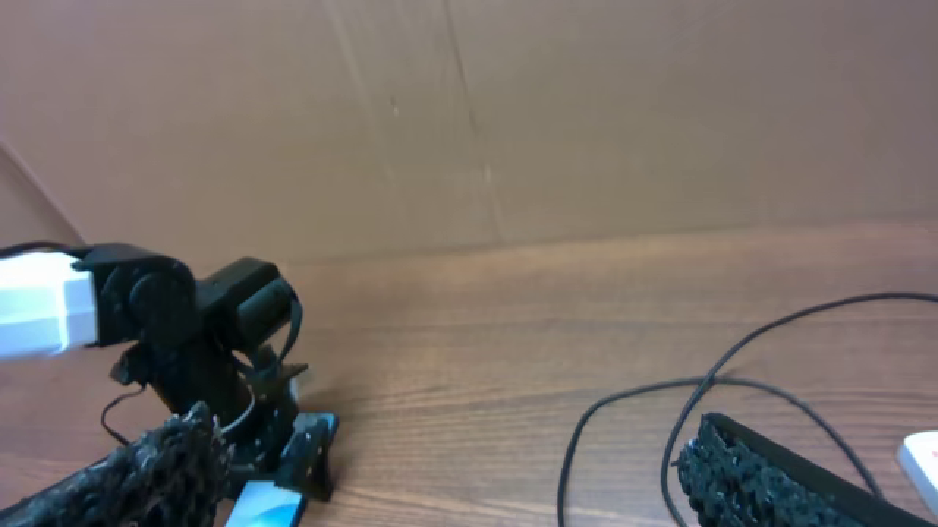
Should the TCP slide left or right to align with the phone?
left
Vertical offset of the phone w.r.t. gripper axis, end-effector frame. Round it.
32 centimeters down
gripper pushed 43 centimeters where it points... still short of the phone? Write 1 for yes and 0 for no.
0
